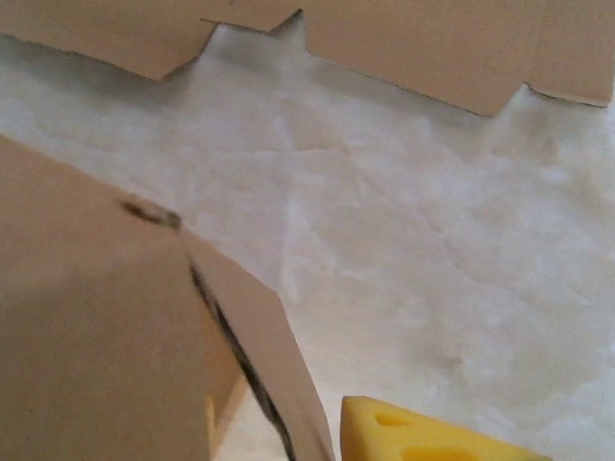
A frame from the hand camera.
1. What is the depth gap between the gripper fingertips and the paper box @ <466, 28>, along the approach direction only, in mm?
269 millimetres
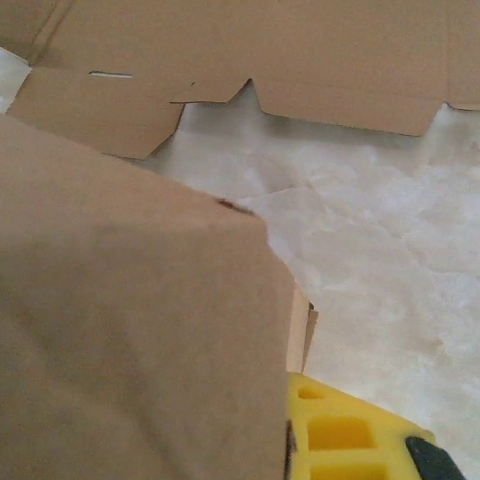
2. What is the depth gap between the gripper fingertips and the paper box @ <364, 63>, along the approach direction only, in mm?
286 millimetres
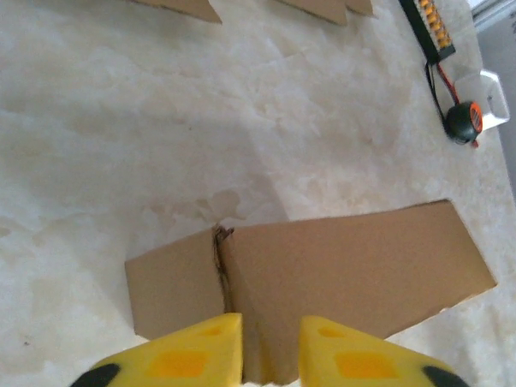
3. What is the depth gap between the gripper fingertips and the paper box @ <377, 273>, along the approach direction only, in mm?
54 millimetres
